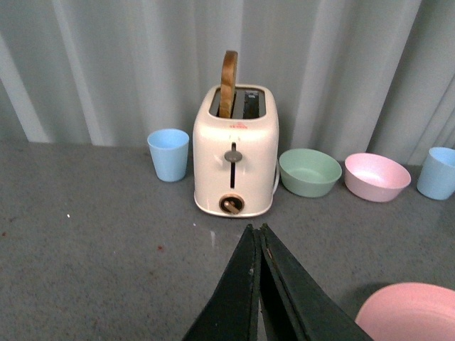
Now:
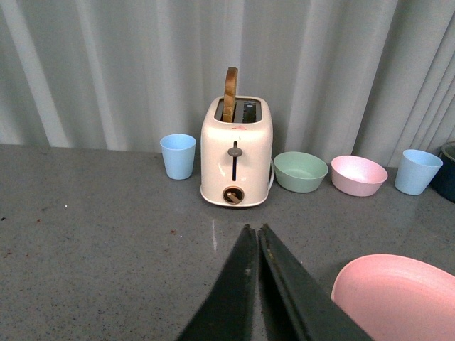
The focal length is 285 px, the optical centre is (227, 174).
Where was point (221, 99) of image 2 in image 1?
[218, 89]
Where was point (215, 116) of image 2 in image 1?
[210, 111]
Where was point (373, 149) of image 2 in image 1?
[392, 144]
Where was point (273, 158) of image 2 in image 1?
[278, 157]
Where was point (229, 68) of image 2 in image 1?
[227, 52]
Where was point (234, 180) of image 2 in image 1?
[232, 188]
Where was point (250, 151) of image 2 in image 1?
[251, 154]
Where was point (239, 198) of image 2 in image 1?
[239, 208]
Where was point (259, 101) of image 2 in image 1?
[262, 91]
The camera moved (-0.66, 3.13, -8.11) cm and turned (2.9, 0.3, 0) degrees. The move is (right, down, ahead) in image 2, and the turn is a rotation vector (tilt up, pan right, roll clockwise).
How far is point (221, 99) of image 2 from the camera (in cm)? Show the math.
Match in image 1: (218, 89)
Lens distortion: small
Without the rotation = (218, 89) rotated by (-2.9, -0.3, 0) degrees = (217, 104)
Parallax in y = 104 − 99 = 5 px, too small to triangulate
Depth ≈ 61.5 cm
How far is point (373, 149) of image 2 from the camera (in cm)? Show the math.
Match in image 1: (392, 144)
Lens distortion: small
Without the rotation = (392, 144) rotated by (-2.9, -0.3, 0) degrees = (389, 159)
Parallax in x = 389 − 373 = 16 px
Pixels from centre = 389 − 227 = 162 px
Depth = (focal length × move right − pixels from centre × move ahead) / parallax = (285 × (-0.66) − 162 × (-8.11)) / 16 = (-188.1 − (-1313.82)) / 16 = 1125.72 / 16 = 70.4 cm
